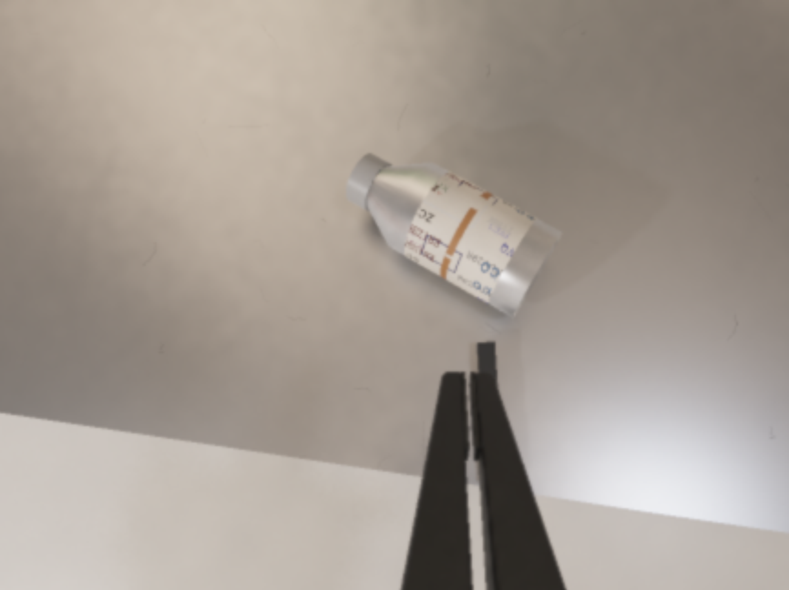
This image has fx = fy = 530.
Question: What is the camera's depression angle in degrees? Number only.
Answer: 73

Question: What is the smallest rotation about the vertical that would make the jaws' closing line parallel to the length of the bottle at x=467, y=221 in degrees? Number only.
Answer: 30

